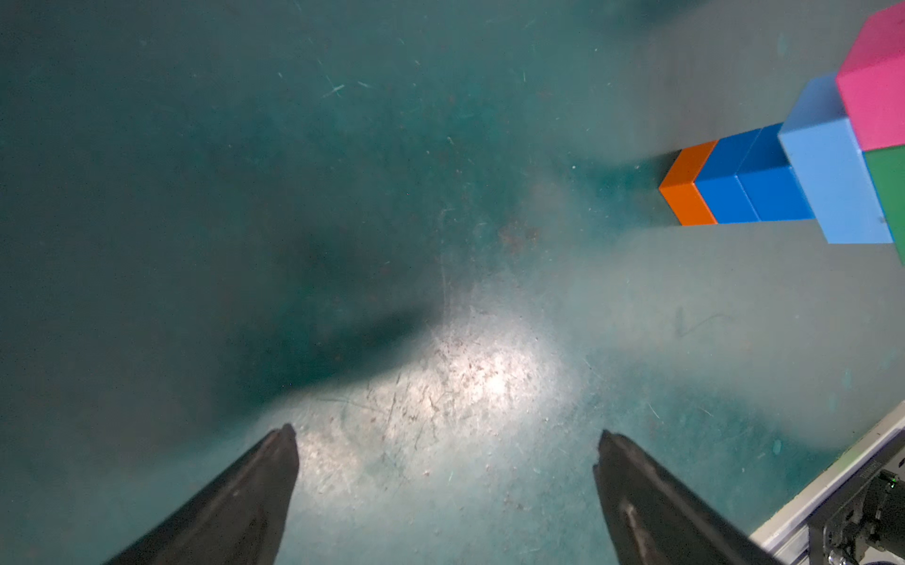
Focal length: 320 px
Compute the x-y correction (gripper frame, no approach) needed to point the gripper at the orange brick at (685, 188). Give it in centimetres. right by 12.6 and up by 5.0
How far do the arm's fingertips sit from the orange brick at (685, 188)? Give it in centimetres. 17.3
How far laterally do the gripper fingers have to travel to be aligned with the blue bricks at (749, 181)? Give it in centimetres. right by 13.6
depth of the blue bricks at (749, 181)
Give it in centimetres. 14.3
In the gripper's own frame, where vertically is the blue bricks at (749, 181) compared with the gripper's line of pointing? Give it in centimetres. up by 5.9
